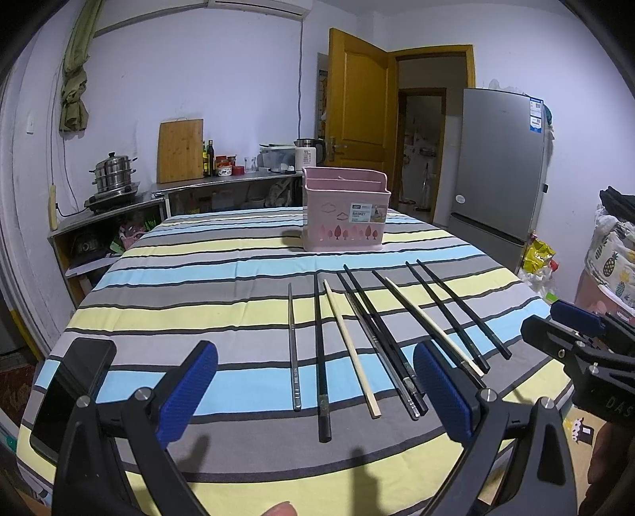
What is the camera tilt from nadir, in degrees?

64

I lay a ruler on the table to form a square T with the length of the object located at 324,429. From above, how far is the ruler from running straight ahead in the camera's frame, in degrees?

88

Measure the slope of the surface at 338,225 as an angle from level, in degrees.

89

